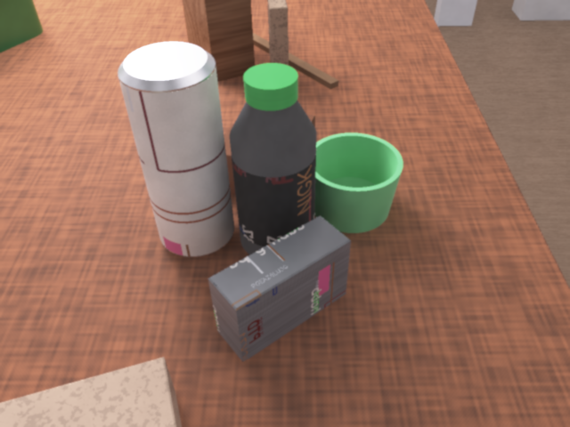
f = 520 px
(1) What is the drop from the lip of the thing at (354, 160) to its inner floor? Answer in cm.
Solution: 4
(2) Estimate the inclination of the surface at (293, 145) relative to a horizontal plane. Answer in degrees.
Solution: 62
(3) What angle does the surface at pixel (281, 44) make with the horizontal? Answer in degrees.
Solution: 90
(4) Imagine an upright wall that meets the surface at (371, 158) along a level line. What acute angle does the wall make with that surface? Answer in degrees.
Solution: 6
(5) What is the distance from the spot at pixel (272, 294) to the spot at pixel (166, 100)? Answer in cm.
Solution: 12
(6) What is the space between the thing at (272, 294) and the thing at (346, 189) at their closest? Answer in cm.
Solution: 3
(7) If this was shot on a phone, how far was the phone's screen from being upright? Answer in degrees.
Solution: 43
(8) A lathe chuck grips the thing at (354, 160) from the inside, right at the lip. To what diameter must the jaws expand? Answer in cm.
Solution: 6
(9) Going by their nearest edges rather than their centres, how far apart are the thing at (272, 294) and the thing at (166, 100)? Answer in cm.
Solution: 5
